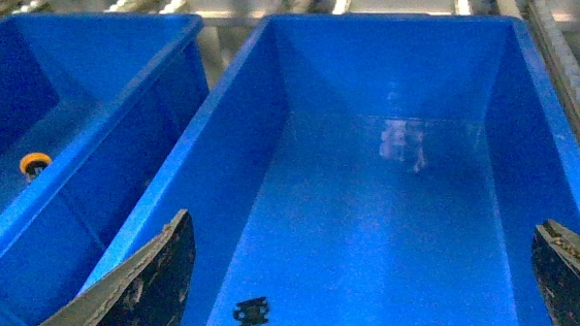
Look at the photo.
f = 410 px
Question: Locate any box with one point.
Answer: 409,240

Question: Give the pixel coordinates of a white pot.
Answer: White pot not found.

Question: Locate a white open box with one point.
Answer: White open box not visible.

